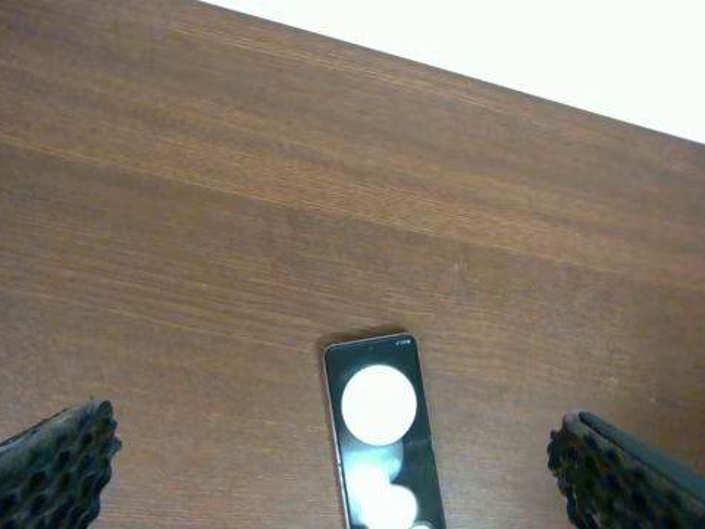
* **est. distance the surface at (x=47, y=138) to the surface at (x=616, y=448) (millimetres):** 382
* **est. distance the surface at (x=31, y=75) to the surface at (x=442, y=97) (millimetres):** 317
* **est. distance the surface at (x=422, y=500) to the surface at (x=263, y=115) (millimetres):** 313
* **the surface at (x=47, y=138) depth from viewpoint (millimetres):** 332
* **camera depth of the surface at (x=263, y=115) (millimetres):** 371
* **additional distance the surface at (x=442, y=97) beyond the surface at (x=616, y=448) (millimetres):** 328
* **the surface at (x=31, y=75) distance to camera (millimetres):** 336
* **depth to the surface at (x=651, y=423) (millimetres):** 407
